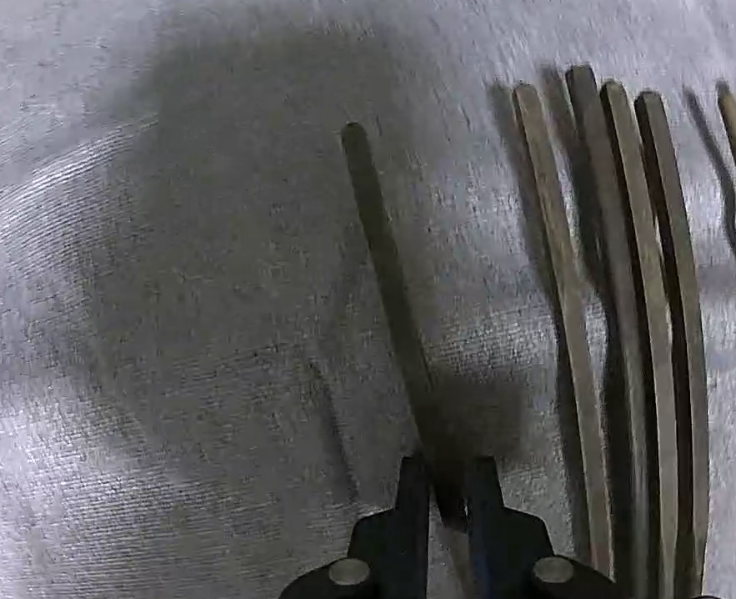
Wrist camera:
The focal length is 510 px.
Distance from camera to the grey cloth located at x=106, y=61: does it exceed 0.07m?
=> Yes.
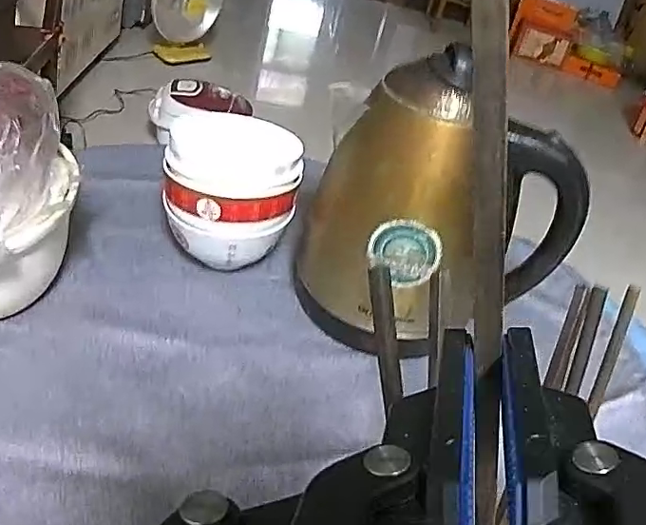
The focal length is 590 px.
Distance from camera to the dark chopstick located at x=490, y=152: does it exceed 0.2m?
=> No.
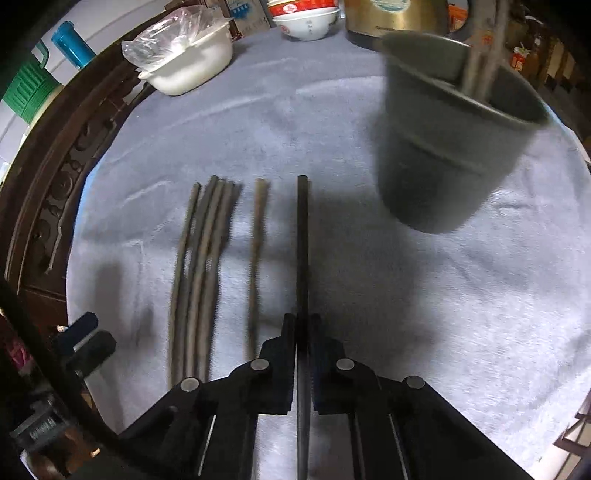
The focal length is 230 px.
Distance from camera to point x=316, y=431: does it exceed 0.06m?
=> Yes.
